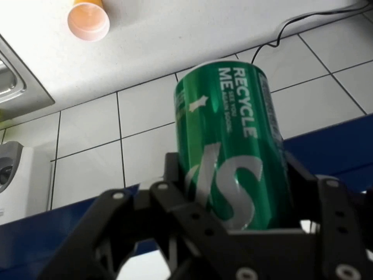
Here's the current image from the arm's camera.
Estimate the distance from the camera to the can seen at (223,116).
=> Roughly 13.7 centimeters.
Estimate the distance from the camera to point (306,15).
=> Roughly 86.4 centimeters.
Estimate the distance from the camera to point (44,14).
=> Roughly 69.2 centimeters.
